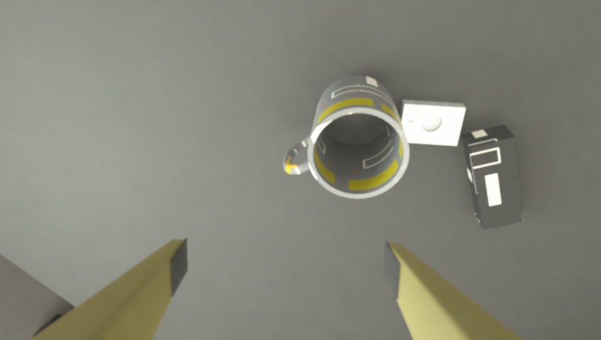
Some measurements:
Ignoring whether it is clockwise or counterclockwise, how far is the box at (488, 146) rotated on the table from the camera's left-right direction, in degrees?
72 degrees
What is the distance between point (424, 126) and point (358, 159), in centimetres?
9 centimeters
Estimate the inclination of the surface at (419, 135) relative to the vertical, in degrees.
90 degrees
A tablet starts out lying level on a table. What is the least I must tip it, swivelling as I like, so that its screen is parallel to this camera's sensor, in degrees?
28 degrees
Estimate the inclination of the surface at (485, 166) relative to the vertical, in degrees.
90 degrees
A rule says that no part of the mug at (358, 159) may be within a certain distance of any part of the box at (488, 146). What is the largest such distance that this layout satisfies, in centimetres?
8 centimeters
